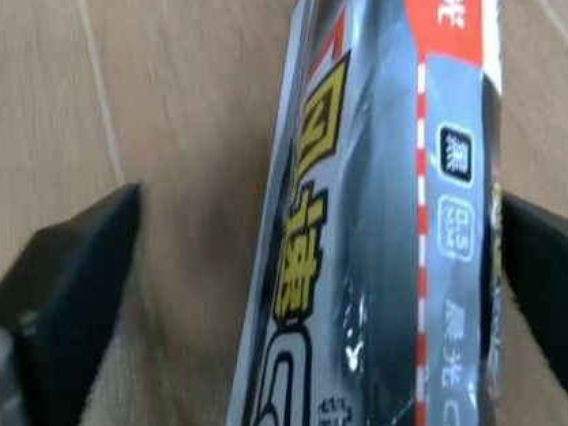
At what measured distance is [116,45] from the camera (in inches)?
9.09

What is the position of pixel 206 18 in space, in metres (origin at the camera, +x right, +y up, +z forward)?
(-0.042, 0.078, 0.233)

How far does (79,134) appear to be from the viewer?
0.712ft

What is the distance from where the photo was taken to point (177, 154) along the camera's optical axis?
212 mm

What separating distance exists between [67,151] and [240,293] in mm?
105

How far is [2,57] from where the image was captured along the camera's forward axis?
0.233m

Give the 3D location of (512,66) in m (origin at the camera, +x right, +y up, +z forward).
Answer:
(0.101, 0.049, 0.199)

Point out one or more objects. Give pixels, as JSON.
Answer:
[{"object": "long flat glossy wrapper", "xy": [388, 221]}]

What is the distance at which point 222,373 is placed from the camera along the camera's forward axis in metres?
0.182

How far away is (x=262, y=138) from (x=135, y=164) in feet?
0.205

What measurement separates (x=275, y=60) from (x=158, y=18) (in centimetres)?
6.8

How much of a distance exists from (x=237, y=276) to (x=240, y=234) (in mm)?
15

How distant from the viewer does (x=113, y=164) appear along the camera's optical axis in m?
0.211

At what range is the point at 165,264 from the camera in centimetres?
19.6

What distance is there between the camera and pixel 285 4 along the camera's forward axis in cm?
23.2
